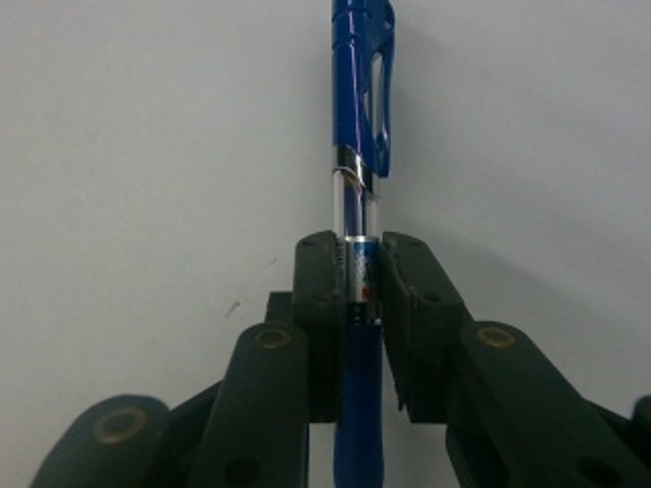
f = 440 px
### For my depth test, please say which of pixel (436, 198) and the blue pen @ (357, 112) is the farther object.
pixel (436, 198)

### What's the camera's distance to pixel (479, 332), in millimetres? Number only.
70

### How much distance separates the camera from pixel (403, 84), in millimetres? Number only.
133

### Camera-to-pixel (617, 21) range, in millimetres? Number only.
125

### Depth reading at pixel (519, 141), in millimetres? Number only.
126

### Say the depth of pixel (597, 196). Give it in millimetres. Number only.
121

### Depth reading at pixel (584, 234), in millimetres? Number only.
121

